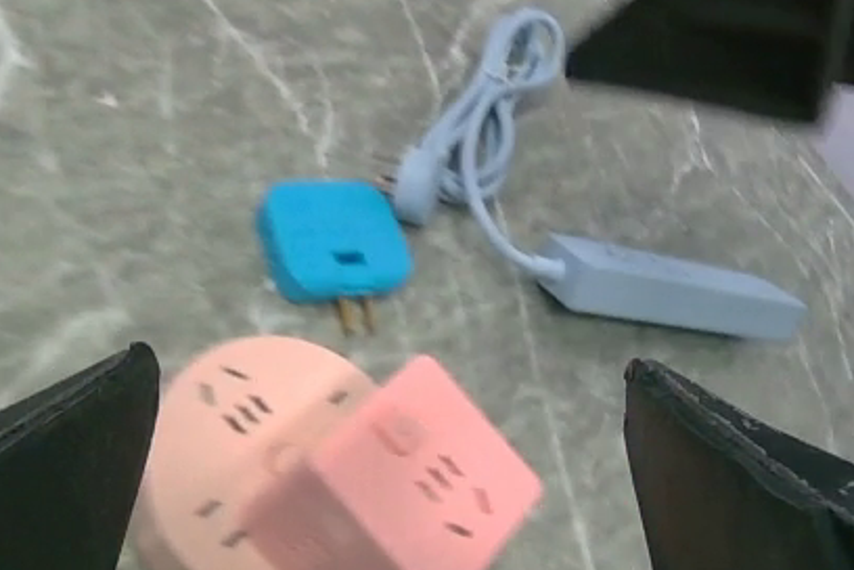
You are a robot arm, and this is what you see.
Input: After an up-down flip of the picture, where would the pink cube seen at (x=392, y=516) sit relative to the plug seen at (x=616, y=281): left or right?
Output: Left
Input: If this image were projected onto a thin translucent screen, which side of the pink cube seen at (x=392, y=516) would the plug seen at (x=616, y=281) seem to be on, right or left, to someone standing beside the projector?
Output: Right
